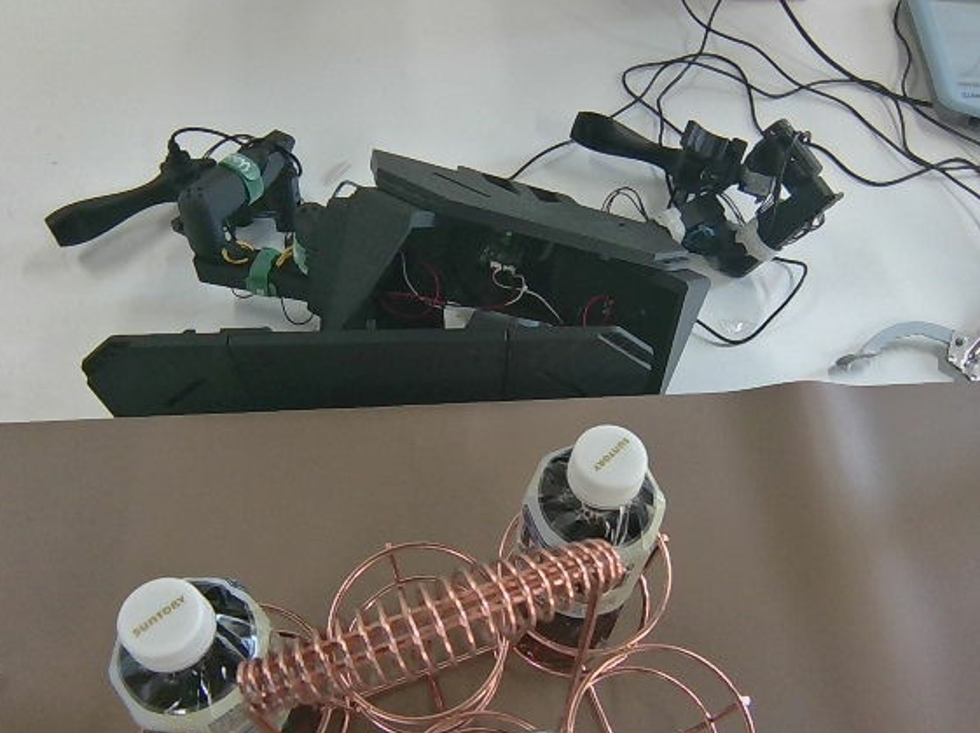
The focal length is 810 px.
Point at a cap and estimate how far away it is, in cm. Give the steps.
Location: (165, 622)
Edges: (134, 592), (199, 657)
Apparent size = √((199 − 134)² + (657 − 592)²) = 92 px
Physical size ≈ 3.3 cm
Depth = focal length × physical size ÷ apparent size = 810 × 3.3 ÷ 92 = 29.1 cm
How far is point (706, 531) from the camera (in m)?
0.541
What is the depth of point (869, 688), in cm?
50.0
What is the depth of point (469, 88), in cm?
86.7
